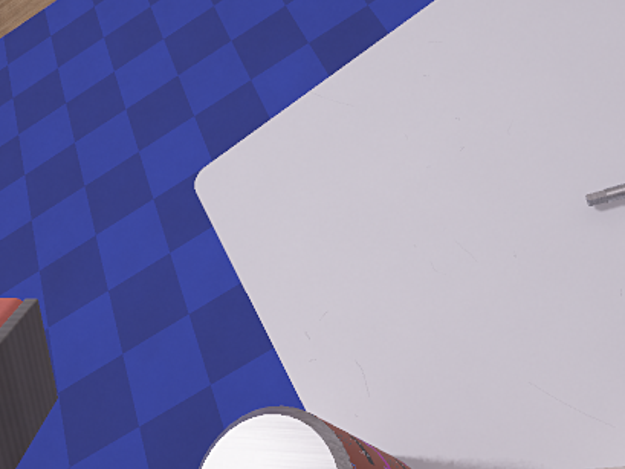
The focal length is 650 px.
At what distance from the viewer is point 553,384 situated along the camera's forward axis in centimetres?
32.4

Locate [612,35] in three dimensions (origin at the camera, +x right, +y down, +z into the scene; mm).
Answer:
(188, -124, 398)

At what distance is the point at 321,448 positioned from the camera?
231 mm

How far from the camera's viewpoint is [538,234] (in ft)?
1.185

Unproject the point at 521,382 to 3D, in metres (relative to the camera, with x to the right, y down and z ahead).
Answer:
(0.107, 0.076, 0.331)

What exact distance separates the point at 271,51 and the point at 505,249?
0.856 ft

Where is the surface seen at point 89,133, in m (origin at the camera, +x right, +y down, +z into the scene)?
(-0.192, -0.087, 0.563)

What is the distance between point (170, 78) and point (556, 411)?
403 millimetres

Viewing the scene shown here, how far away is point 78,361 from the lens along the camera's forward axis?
45.6 centimetres

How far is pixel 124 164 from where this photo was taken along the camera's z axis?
528mm

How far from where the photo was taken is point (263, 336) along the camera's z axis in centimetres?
40.5

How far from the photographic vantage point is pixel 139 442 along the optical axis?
40.7 cm

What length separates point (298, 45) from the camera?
0.509 m

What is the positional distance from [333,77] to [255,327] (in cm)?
19.4

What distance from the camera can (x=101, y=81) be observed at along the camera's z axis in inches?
23.20
